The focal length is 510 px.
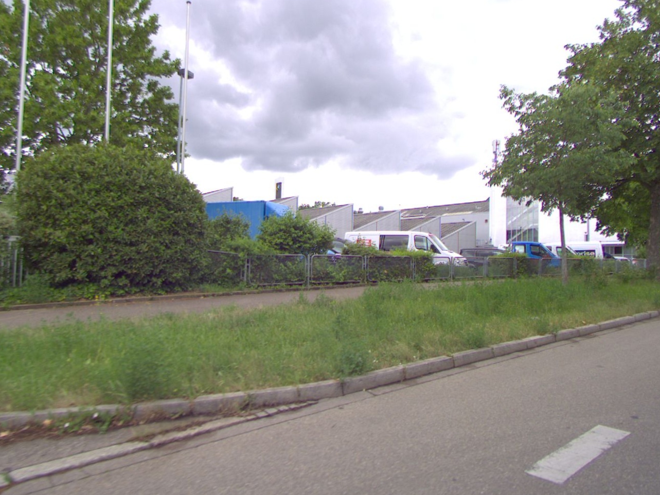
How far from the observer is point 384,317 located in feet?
24.4

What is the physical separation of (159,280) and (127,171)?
241 cm

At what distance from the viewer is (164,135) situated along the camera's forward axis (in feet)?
62.3

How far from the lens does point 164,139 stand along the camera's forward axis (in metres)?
18.8

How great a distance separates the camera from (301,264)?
14.4 meters

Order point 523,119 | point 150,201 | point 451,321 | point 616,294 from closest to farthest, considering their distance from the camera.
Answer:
point 451,321
point 150,201
point 616,294
point 523,119

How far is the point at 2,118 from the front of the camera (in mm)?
17050

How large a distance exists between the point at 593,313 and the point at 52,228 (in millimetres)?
10885

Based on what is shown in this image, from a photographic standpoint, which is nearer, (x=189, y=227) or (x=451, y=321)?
(x=451, y=321)

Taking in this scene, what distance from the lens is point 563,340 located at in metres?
8.70

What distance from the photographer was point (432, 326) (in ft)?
26.8

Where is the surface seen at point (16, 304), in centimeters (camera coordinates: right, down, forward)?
(-581, 102, 887)

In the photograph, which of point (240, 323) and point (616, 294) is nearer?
point (240, 323)

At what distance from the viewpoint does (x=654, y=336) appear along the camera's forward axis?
9465 millimetres

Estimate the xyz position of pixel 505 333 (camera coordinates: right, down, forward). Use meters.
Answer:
(2.65, 1.26, 8.17)

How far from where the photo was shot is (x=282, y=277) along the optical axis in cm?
1393

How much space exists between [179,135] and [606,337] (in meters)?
16.0

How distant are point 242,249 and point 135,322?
5.94 m

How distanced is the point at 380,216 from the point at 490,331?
61.9 m

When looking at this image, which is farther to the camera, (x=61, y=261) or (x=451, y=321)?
(x=61, y=261)

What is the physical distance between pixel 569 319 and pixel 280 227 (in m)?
7.68

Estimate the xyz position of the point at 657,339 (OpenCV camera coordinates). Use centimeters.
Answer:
(534, 146, 912)

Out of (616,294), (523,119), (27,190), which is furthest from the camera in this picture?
(523,119)
